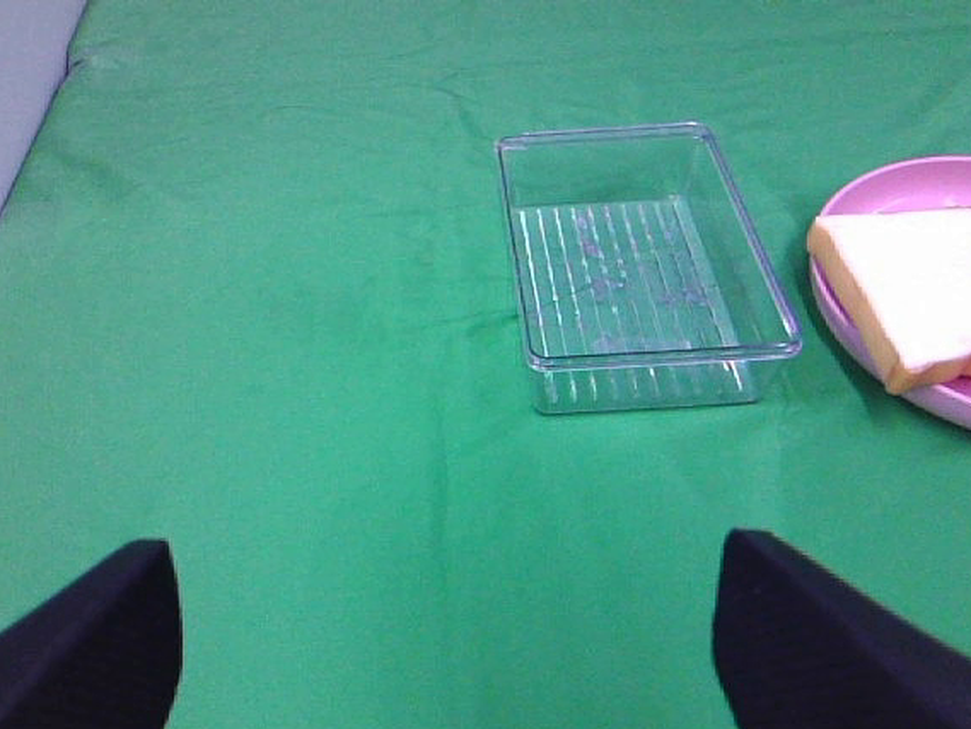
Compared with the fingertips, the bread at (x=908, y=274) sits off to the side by 25.2 centimetres to the right.
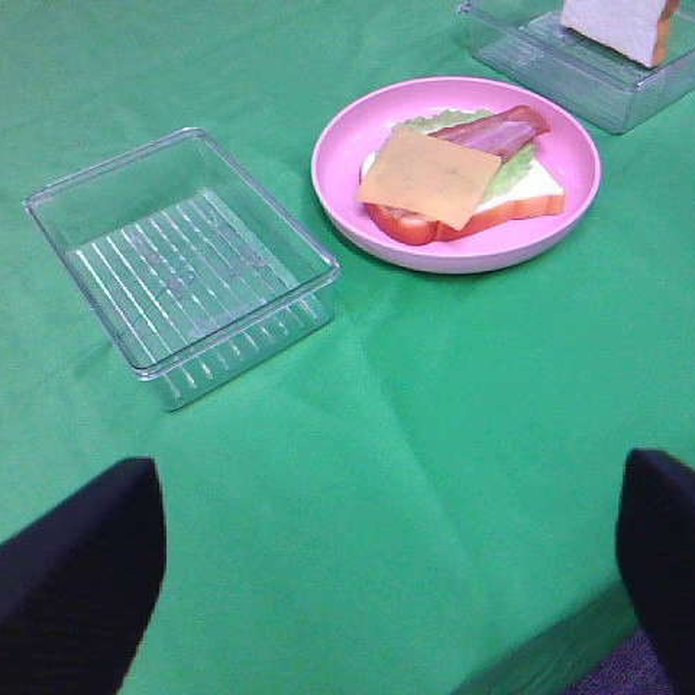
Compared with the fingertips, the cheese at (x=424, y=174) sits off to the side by 3.3 centimetres to the right.
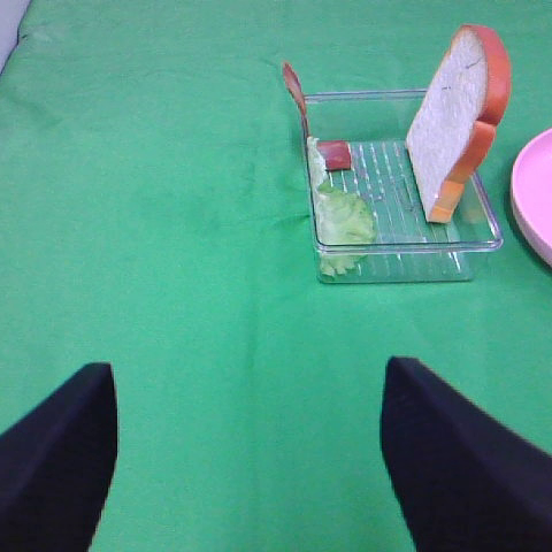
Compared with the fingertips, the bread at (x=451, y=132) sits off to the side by 16.4 centimetres to the right.
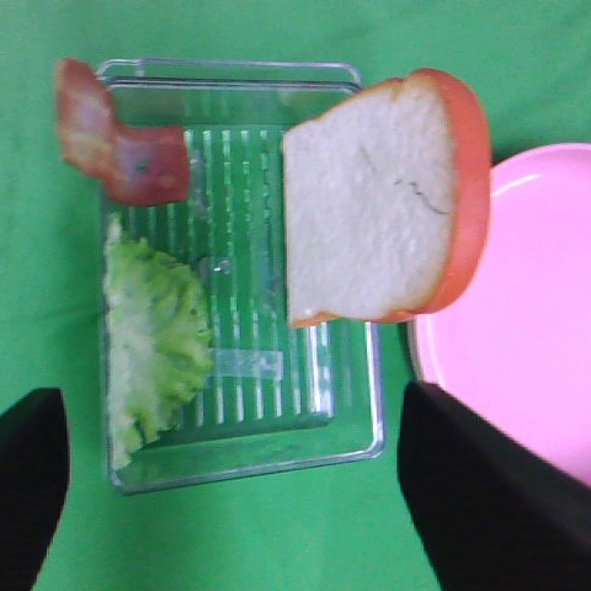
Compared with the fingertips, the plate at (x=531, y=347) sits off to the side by 18.4 centimetres to the right.
